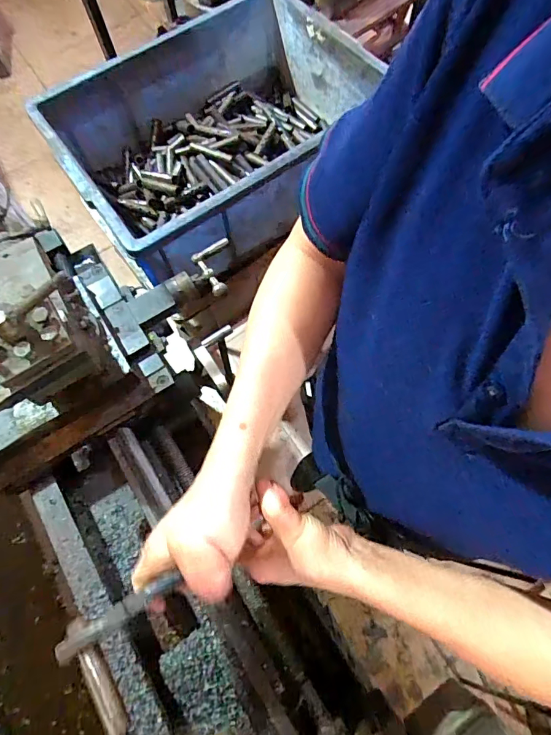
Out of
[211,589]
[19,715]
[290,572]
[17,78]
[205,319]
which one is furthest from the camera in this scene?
[17,78]

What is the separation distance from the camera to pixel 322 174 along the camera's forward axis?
329 millimetres

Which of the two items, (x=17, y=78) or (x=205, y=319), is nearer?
(x=205, y=319)

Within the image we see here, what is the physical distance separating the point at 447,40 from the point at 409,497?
30.1 cm

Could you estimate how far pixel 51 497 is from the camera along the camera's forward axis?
1.597 ft

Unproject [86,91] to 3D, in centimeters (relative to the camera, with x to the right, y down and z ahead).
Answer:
(-30.7, -45.1, 71.2)

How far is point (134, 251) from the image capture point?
1.854 ft

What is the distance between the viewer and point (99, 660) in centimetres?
31.9

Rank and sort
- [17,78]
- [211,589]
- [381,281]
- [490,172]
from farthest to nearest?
1. [17,78]
2. [211,589]
3. [381,281]
4. [490,172]

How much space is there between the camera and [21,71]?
7.113ft

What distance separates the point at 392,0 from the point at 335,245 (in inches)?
45.00

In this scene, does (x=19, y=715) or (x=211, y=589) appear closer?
(x=211, y=589)

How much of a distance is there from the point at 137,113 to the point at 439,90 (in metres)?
0.737

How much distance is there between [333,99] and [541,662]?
33.39 inches

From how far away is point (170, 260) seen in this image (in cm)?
63.2

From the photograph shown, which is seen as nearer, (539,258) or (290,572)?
(539,258)

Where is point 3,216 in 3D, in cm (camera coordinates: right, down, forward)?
(-89.2, -49.6, 145.2)

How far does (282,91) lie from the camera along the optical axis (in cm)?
87.9

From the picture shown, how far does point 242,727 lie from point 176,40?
978 millimetres

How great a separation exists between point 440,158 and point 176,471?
430 mm

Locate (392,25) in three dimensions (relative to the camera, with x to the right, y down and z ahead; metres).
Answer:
(0.403, -1.180, 1.481)

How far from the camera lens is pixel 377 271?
0.903 feet

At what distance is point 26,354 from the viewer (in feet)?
1.243
